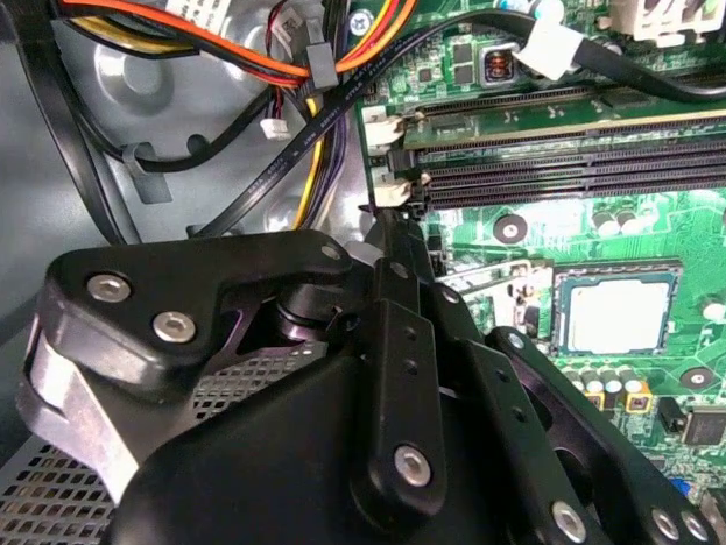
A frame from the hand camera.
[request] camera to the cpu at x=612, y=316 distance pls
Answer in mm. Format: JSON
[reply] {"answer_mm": 172}
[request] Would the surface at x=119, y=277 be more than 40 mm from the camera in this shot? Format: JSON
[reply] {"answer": true}
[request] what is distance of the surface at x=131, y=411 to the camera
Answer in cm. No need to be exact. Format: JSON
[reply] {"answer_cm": 7}
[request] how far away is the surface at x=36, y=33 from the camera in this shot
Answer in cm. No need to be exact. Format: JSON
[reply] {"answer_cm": 10}
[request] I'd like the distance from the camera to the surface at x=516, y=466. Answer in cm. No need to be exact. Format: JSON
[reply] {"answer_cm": 7}
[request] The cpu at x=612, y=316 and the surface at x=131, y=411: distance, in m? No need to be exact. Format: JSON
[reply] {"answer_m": 0.17}
